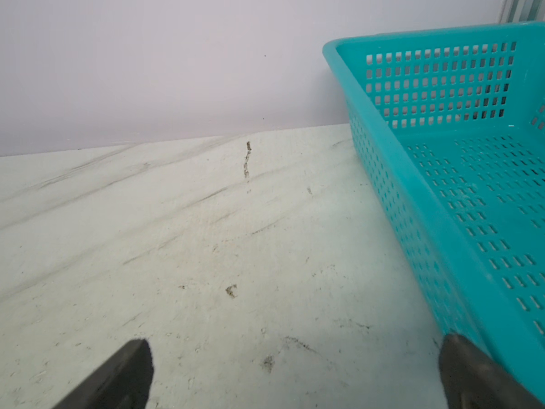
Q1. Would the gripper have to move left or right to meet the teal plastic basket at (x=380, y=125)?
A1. For the teal plastic basket at (x=380, y=125), it's right.

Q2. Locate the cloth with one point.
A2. This photo doesn't show any cloth.

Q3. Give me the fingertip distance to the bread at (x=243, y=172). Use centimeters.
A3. I can't find the bread in this picture.

